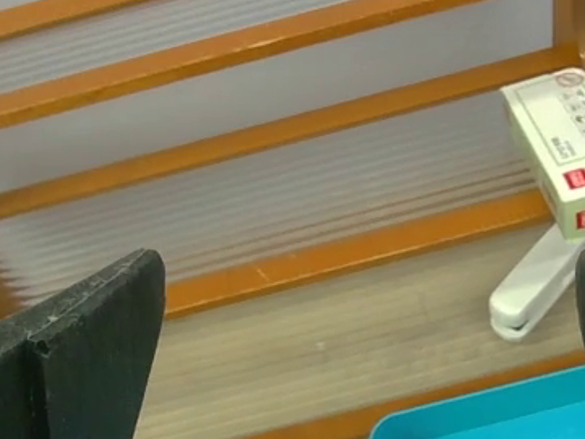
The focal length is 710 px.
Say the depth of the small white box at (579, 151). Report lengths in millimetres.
373 millimetres from the camera.
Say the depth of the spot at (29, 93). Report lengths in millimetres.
372 millimetres from the camera.
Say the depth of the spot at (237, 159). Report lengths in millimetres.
538 millimetres from the camera.
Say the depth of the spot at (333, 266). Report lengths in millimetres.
418 millimetres from the camera.
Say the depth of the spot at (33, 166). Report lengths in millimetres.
541 millimetres from the camera.
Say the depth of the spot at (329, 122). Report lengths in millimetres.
497 millimetres from the camera.
